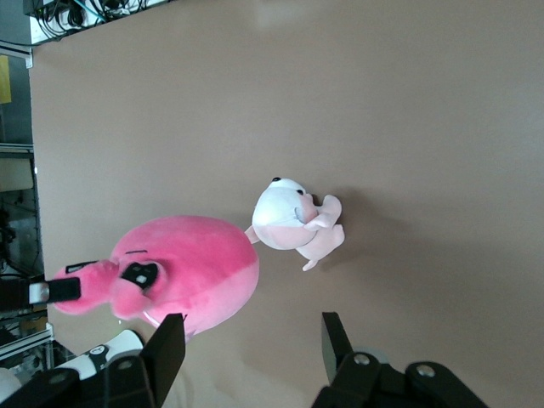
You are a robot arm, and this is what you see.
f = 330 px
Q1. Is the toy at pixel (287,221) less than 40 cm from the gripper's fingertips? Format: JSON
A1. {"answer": true}

